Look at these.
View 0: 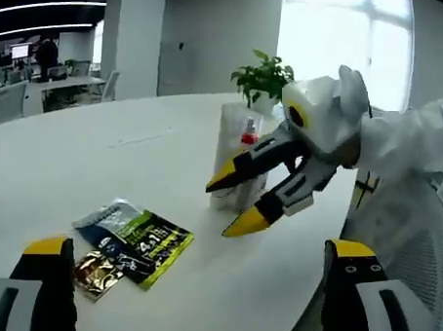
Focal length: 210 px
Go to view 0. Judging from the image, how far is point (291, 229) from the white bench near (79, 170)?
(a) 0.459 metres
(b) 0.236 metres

(a)

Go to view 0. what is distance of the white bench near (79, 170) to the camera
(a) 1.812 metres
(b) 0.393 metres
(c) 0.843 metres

(b)

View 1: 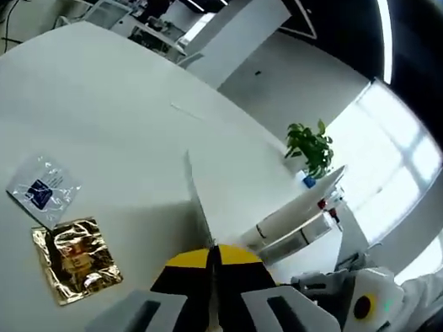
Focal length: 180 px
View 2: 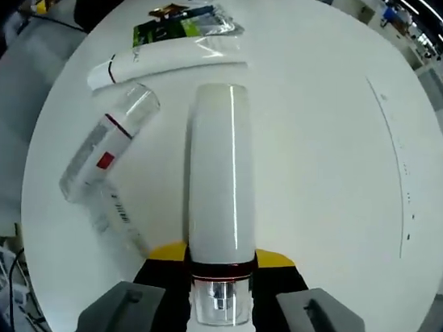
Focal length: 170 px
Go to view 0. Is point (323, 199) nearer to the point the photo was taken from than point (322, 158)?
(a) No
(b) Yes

(a)

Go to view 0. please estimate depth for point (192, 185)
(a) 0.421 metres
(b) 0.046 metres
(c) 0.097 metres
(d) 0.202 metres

(a)

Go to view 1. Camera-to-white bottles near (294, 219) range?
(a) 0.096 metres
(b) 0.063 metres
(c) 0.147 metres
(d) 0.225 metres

(d)

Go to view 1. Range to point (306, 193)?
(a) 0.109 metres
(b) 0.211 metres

(b)

